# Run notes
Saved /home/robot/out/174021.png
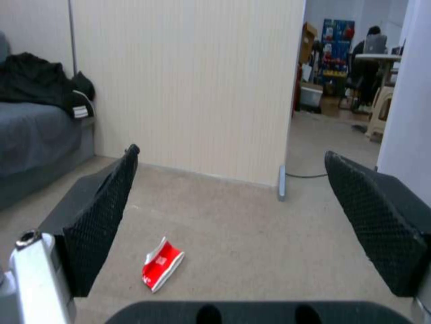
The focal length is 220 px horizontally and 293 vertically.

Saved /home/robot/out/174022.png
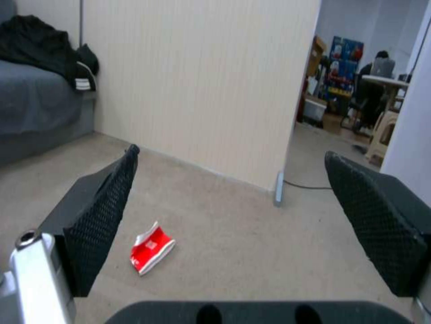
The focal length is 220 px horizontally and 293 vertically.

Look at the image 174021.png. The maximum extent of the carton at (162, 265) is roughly 15 cm.
